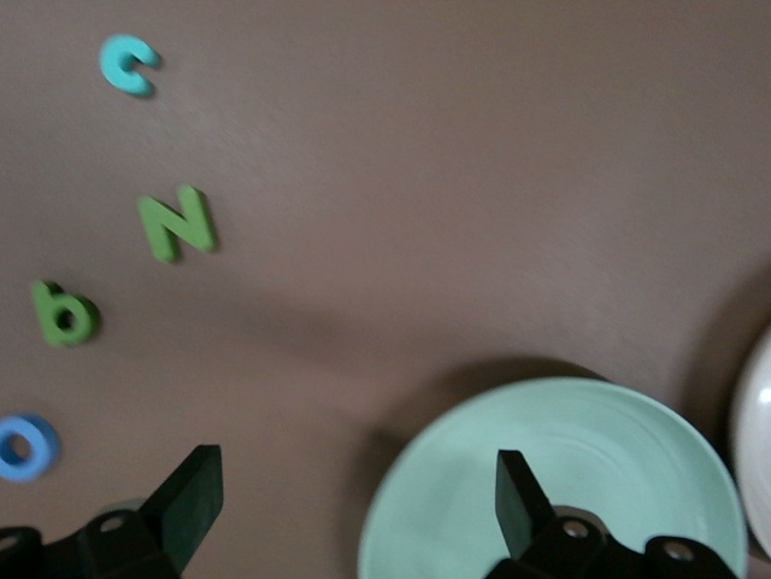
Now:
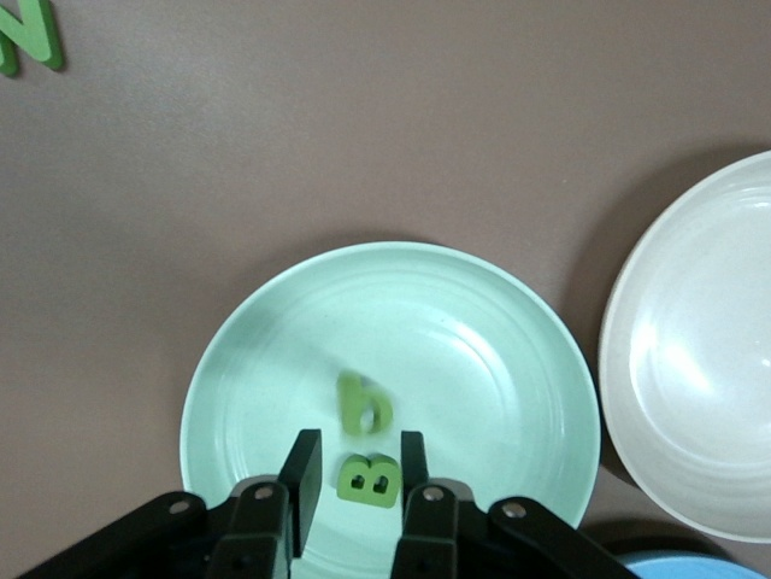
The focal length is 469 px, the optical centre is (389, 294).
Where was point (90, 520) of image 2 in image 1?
out of view
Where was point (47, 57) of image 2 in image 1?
[205, 243]
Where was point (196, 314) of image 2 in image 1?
[351, 453]
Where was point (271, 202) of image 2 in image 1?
[412, 345]
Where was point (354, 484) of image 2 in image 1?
out of view
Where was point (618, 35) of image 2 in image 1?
[718, 155]
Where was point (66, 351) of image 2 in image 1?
[236, 499]
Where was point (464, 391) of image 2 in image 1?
[603, 496]
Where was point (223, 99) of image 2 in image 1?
[361, 259]
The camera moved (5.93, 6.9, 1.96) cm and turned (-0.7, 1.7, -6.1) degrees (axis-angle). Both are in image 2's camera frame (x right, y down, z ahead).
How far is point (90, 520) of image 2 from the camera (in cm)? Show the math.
Match in image 1: out of view, so can't triangulate
Depth ≈ 24.1 cm
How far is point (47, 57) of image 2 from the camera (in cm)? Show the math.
Match in image 1: (205, 243)
Lens distortion: small
With the camera's turn undone = (205, 243) rotated by (0.7, -1.7, 6.1) degrees = (195, 216)
Parallax in y = 216 − 57 = 159 px
Pixels from centre = 216 − 294 = -78 px
Depth = (focal length × move down − pixels from centre × move ahead) ÷ parallax = (469 × 6.9 − (-78) × 1.96) ÷ 159 = (3236.1 − (-152.88)) ÷ 159 = 3388.98 ÷ 159 = 21.3 cm
